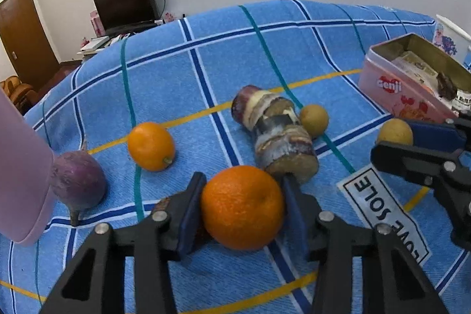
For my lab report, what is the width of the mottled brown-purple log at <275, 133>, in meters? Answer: 0.036 m
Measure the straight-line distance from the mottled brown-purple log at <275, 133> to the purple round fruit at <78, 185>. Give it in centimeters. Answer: 14.5 cm
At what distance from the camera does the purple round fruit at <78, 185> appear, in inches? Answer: 4.1 in
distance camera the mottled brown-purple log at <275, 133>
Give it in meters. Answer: 0.124 m
